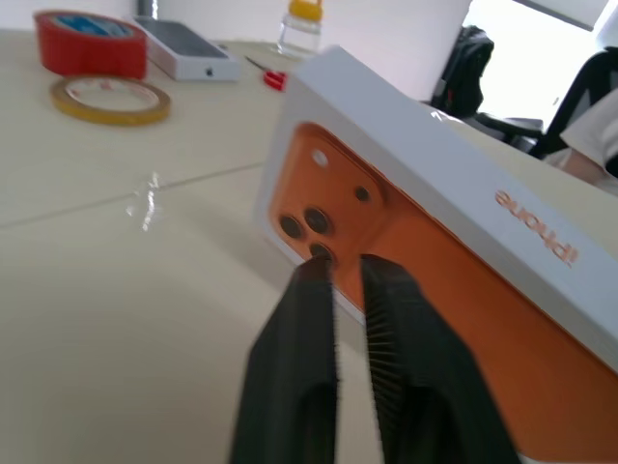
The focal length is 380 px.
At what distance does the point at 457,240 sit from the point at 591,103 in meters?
1.262

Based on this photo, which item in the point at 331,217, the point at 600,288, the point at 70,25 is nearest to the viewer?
the point at 600,288

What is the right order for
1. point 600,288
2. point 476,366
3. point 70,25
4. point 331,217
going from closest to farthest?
1. point 476,366
2. point 600,288
3. point 331,217
4. point 70,25

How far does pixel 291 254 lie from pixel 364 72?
0.091m

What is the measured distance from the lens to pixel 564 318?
0.111m

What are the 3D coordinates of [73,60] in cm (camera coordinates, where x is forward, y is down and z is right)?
(40.7, -18.8, -25.4)

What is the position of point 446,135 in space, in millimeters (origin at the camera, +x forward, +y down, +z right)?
(122, -32, 44)

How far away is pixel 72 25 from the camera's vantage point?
17.29 inches

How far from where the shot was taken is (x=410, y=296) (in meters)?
0.075

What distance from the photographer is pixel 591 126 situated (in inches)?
35.98

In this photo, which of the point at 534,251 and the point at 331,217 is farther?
the point at 331,217

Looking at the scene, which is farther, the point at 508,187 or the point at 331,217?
the point at 331,217

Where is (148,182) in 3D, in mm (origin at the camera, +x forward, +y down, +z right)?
(292, -40, -123)

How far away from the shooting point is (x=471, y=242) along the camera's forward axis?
114 mm

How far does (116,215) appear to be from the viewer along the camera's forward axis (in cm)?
25.3

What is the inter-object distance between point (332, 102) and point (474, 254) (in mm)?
65

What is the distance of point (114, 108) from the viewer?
37.6 centimetres

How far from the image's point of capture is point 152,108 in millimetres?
381

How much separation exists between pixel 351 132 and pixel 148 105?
34.4 cm

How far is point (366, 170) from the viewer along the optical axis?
0.130 m

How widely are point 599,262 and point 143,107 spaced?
40.4 centimetres

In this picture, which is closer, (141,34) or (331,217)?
(331,217)
